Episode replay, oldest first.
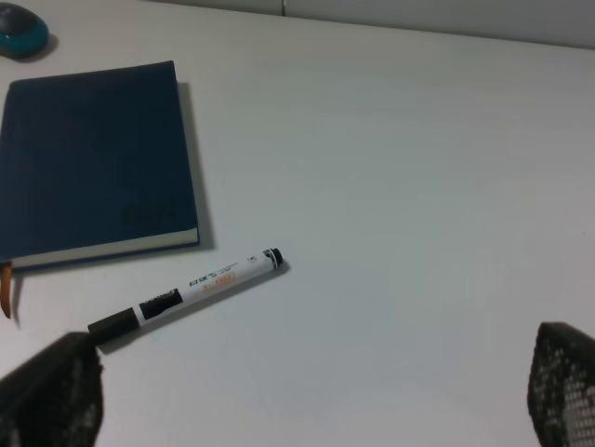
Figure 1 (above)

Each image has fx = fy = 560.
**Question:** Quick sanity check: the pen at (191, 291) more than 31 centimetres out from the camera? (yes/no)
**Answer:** yes

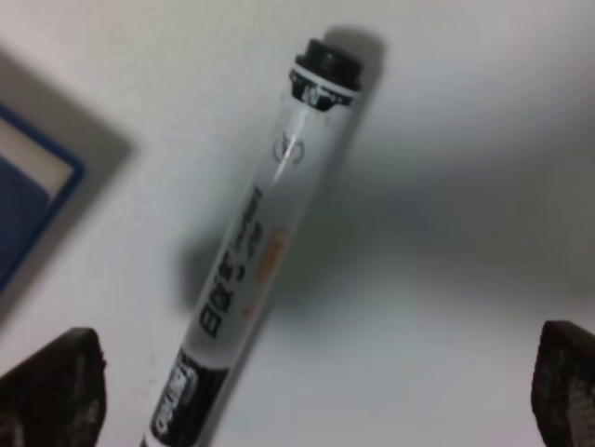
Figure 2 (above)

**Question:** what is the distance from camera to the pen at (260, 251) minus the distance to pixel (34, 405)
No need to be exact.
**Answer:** My estimate is 3 centimetres.

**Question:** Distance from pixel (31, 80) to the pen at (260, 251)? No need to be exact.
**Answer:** 6 centimetres

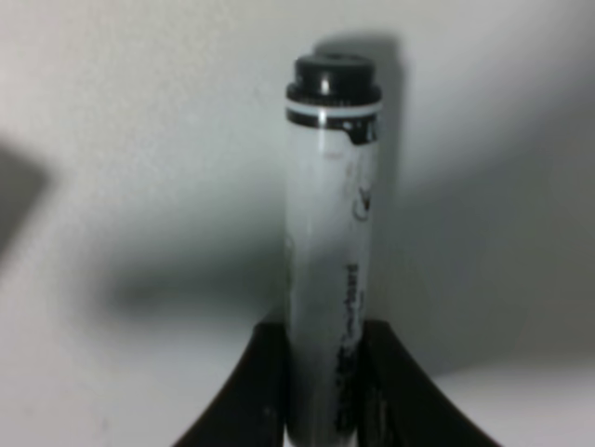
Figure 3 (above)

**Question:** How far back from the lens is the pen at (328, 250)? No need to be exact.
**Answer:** That's 9 centimetres.

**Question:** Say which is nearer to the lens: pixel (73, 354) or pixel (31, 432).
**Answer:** Closer: pixel (31, 432)

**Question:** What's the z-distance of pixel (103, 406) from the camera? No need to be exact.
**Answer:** Pixel (103, 406) sits about 9 centimetres away.

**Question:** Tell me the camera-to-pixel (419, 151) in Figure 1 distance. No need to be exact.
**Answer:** Maybe 52 centimetres.

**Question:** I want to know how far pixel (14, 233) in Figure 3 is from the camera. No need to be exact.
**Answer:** The depth is 11 centimetres.

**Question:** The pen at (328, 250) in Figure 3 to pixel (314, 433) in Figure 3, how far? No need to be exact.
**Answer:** Around 4 centimetres.

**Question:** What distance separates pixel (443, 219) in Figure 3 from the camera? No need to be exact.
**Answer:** Its depth is about 11 centimetres.

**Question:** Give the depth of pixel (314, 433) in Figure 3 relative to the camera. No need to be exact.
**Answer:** Around 10 centimetres.

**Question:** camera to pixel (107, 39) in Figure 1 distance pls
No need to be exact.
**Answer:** Pixel (107, 39) in Figure 1 sits about 60 centimetres away.

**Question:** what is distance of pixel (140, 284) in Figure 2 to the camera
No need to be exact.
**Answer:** I'd estimate 15 centimetres.

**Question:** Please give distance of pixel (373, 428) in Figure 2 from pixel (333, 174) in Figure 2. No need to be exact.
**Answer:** Close to 8 centimetres.

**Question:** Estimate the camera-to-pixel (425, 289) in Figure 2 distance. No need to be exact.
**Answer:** The depth is 15 centimetres.

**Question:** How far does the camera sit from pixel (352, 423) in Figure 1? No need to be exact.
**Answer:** 37 centimetres, roughly.

